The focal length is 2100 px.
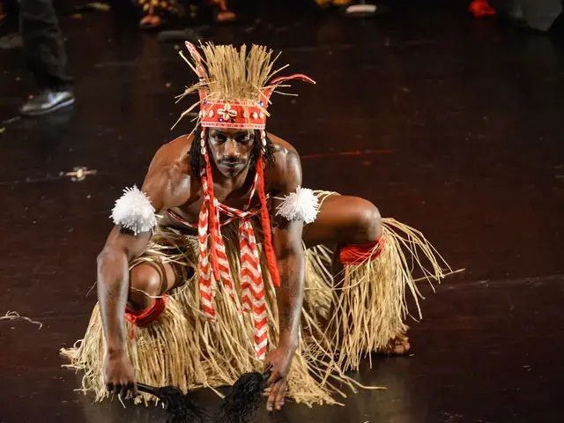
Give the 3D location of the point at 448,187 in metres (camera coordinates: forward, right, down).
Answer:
(7.19, 0.57, -0.08)

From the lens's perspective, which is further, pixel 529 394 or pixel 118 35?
pixel 118 35

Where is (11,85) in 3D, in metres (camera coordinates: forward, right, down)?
(9.68, -1.24, -0.58)

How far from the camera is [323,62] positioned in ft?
32.7

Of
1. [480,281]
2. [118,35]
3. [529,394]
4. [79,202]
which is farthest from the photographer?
[118,35]

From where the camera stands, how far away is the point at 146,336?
16.6 feet

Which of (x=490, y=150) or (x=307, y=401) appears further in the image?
(x=490, y=150)

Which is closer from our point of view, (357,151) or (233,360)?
(233,360)

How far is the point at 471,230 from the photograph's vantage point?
21.5ft

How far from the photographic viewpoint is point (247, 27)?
1124cm

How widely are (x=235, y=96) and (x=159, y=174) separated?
292 mm

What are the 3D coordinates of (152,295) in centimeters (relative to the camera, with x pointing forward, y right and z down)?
(487, -30, 20)

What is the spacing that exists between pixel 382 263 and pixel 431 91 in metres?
3.84

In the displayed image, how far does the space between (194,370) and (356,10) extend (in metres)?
6.48

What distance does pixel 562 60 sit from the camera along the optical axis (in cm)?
962

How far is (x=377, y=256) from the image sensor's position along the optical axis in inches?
210

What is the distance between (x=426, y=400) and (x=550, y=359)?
434mm

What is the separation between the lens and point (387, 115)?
859 centimetres

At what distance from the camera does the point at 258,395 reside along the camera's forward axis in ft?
14.5

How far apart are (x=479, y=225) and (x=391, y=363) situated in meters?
1.43

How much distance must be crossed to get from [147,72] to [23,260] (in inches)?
140

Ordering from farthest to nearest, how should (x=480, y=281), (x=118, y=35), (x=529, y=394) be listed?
(x=118, y=35) > (x=480, y=281) > (x=529, y=394)

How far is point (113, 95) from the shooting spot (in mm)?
9289
